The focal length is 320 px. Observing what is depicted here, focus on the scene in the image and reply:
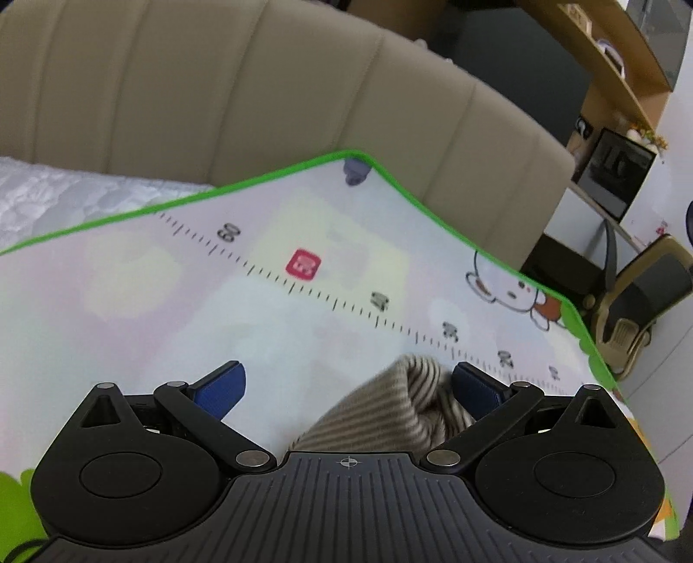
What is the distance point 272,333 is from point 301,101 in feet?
1.151

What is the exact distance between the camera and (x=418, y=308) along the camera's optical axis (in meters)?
0.414

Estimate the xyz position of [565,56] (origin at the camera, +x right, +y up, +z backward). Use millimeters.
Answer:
(825, 884, -789)

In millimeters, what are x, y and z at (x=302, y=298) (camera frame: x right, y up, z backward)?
(-50, -13, -345)

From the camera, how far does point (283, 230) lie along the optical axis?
420 mm

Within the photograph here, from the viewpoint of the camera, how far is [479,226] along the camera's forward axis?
62.6 cm

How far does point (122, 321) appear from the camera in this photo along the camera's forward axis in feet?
0.723

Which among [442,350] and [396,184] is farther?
[396,184]

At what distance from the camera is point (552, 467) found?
51 mm

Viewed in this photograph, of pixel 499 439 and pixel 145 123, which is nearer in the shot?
pixel 499 439

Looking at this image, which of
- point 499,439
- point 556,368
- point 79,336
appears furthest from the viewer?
point 556,368

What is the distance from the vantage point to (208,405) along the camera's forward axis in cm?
9.8

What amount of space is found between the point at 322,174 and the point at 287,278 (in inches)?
8.06

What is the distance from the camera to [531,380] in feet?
1.242

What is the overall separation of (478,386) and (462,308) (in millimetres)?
372

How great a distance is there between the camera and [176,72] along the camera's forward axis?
0.351 meters

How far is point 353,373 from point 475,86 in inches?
20.67
